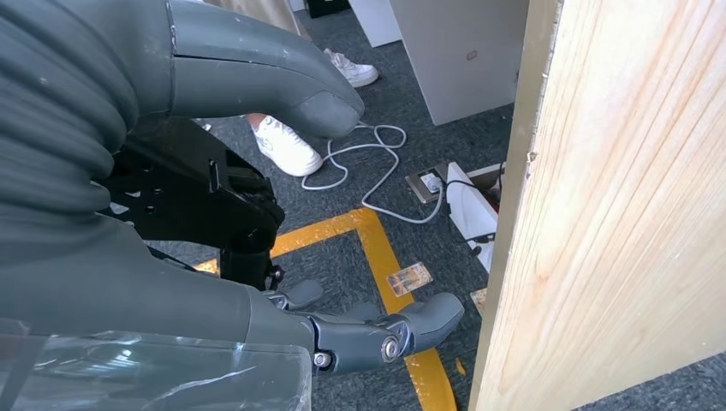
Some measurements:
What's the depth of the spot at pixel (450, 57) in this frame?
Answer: 116.6 centimeters
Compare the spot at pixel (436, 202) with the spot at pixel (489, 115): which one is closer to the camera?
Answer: the spot at pixel (436, 202)
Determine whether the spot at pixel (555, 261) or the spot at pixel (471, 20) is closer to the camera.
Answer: the spot at pixel (555, 261)
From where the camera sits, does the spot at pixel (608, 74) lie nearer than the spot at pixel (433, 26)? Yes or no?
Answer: yes
